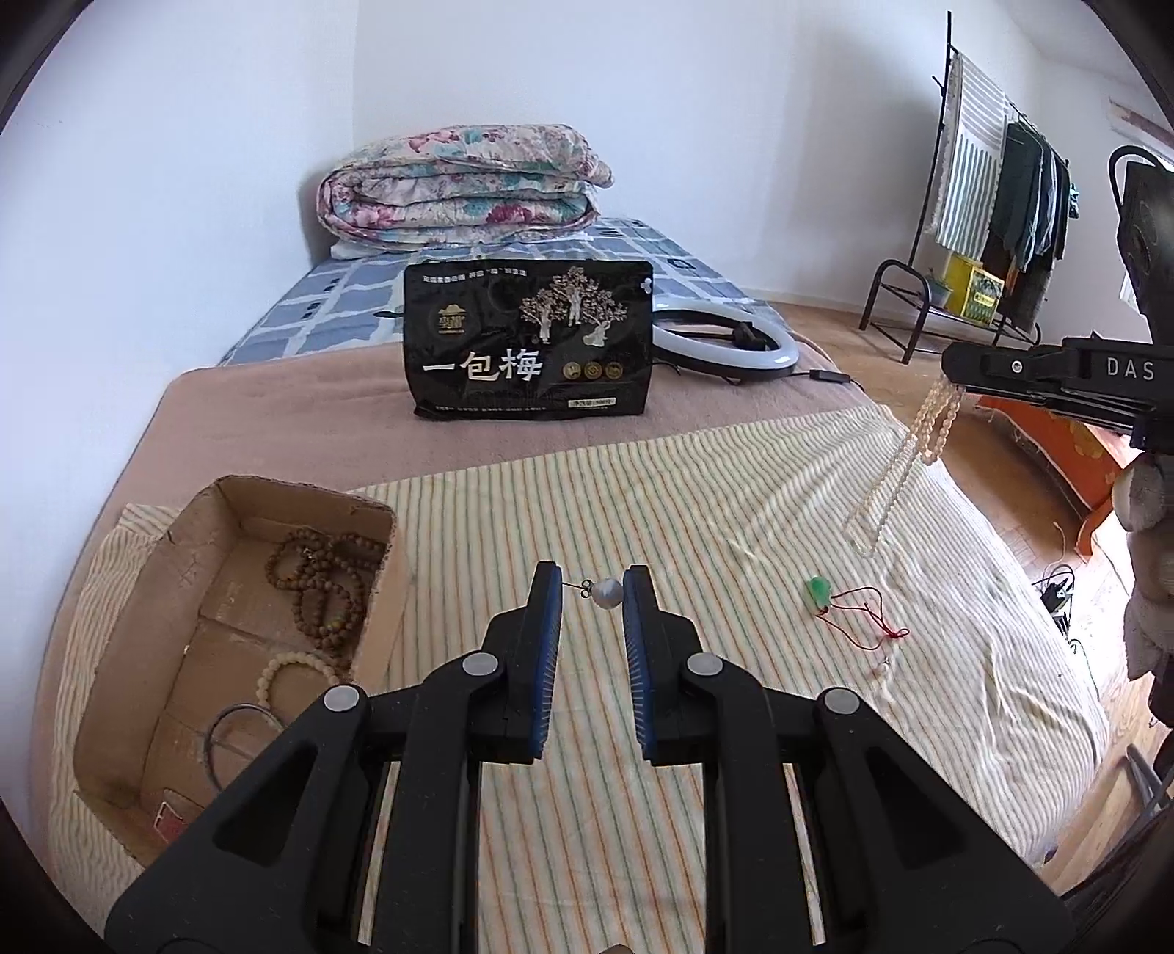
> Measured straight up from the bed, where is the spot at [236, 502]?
4.4 centimeters.
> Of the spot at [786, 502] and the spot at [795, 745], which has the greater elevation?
The spot at [795, 745].
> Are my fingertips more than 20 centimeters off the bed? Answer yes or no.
No.
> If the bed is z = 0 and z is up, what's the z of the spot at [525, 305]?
10.2 centimeters.
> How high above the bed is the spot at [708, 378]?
0.0 centimeters.
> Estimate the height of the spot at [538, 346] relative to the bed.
6.5 centimeters.
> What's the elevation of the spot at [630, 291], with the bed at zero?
11.8 centimeters.
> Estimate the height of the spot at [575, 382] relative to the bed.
3.5 centimeters.
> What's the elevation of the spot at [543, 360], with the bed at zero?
5.3 centimeters.
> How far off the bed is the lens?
25.5 centimeters.
